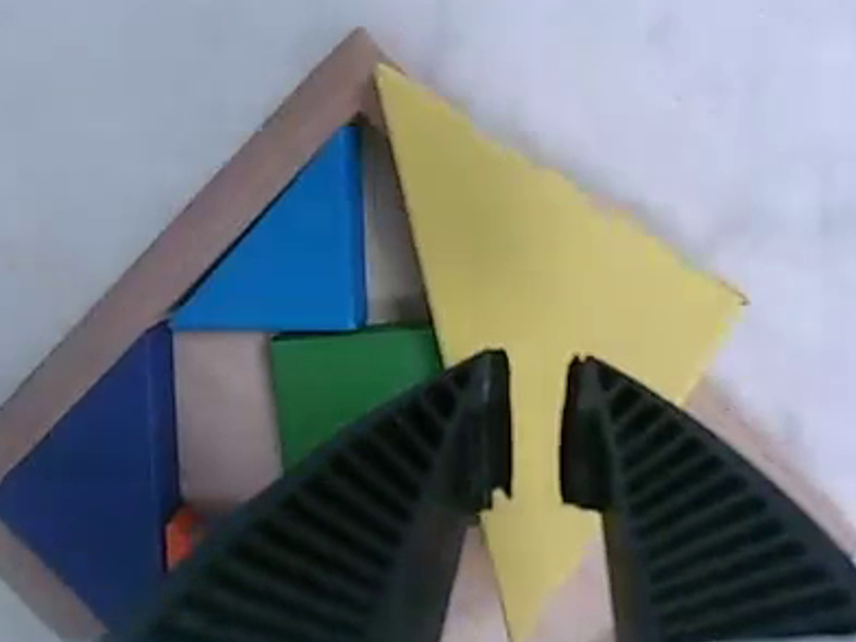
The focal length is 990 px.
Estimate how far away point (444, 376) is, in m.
0.119
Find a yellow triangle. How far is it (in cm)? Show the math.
Position in the image: (542, 247)
Endpoints: (442, 356), (733, 286)
Size in the image = √((733 - 442)² + (356 - 286)²) = 299 px
True size ≈ 5.1 cm
Depth = focal length · true size / size in the image = 990 · 5.1 / 299 = 16.9 cm
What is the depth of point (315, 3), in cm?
17.7
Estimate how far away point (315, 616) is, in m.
0.086
